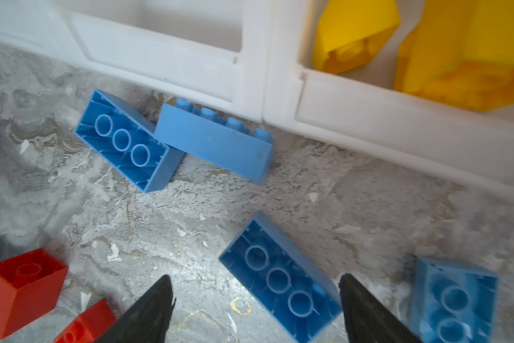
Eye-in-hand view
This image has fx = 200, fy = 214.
[request] Estimate the straight-line distance from the gripper tips to the blue brick located at <454, 291>. [mm] Number only.
[reply] 106
[request] side-to-side offset of the red cube located at <25, 278> from fingertips
[mm] Number only. Count left as positive.
[reply] 163
[request] Measured only along the gripper's pointing direction, how far away from the fingertips is the blue lego located at <264, 260> (mm)? Number only.
[reply] 18
[request] Relative to the gripper, how far over to the left or right is the blue lego located at <264, 260> (mm)? Number only. Count left as positive.
[reply] -6
